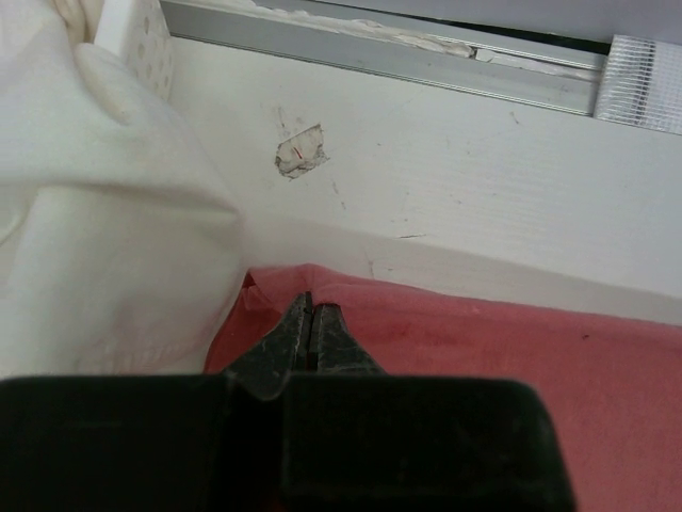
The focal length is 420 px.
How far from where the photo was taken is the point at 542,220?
0.209 m

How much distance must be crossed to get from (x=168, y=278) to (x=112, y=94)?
0.059m

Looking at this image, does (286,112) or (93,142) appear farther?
(286,112)

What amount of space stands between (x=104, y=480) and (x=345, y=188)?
192mm

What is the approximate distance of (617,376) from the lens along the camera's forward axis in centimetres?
19.5

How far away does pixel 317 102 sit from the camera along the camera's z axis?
0.221 metres

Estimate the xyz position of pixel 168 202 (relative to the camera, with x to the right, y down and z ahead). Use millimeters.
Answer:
(-52, -18, 132)

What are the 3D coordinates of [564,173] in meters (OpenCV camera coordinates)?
(0.118, -0.044, 0.212)

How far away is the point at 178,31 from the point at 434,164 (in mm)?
178

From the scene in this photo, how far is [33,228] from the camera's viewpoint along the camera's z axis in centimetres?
11.8

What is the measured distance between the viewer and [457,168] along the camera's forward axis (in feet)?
0.702

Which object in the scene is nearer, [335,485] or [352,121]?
[335,485]

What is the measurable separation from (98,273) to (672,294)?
0.814 ft

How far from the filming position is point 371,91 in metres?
0.222

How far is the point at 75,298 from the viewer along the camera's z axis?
119mm

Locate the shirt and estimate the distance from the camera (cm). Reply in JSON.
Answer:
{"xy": [512, 352], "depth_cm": 19.5}

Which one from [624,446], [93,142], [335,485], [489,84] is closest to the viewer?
[335,485]

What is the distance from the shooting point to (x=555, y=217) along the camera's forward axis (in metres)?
0.209
